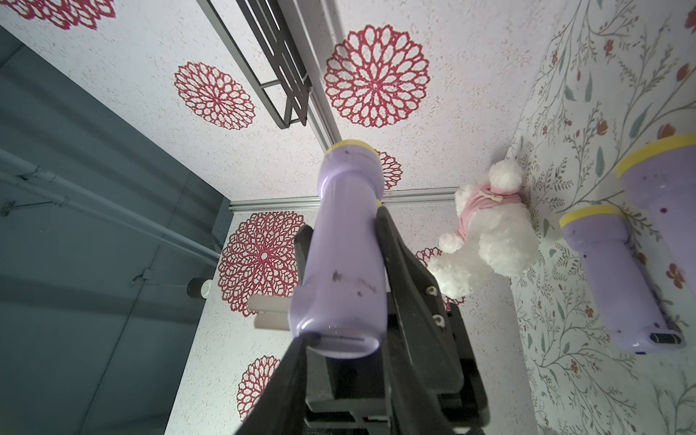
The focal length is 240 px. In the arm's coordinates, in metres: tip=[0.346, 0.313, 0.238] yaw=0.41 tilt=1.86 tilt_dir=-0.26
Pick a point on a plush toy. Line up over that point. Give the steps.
Plush toy: pixel (494, 243)
Spot straight below the gripper: (360, 354)
Gap right in the picture: about 0.307 m
Gap up in the picture: about -0.055 m (measured in the arm's xy plane; from this camera angle, the point appears above the landing spot)
Picture right, in the arm's axes = (cos(yaw), sin(yaw)) = (cos(0.41), sin(0.41)) = (0.917, 0.399)
Picture up, in the arm's axes = (-sin(yaw), cos(yaw)) = (-0.399, 0.917)
Move = gap right * picture right + gap up * picture up = 0.307 * (0.917, 0.399) + (-0.055) * (-0.399, 0.917) = (0.303, 0.072) m
Goal = tip + move = (0.346, 0.313) + (0.303, 0.072) = (0.649, 0.385) m
Distance to move = sqrt(0.303^2 + 0.072^2) = 0.311 m
Lined up before moving (within 0.02 m)? 0.311 >= 0.02, so no
